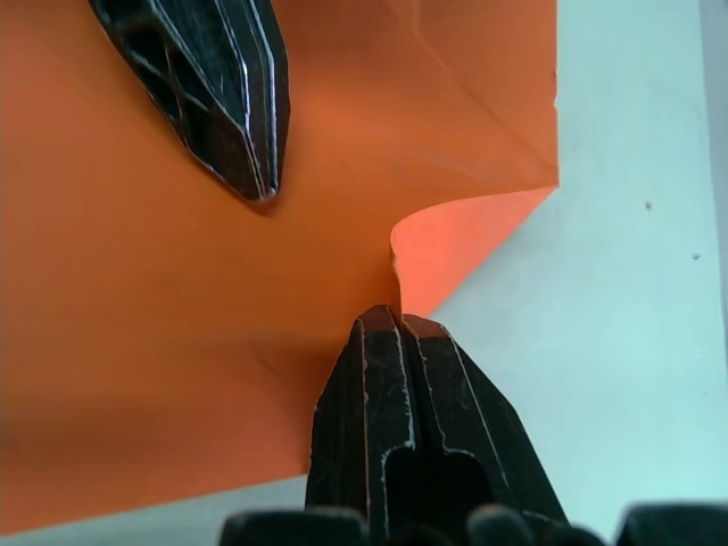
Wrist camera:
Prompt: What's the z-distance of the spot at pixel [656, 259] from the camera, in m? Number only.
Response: 0.202

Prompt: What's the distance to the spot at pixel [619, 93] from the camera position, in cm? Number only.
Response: 20.4

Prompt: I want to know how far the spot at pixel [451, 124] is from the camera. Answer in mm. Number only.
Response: 130

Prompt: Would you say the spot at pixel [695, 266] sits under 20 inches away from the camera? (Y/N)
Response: Y

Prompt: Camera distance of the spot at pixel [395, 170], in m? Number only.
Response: 0.119

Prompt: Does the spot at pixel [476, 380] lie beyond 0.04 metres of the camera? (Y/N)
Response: Y

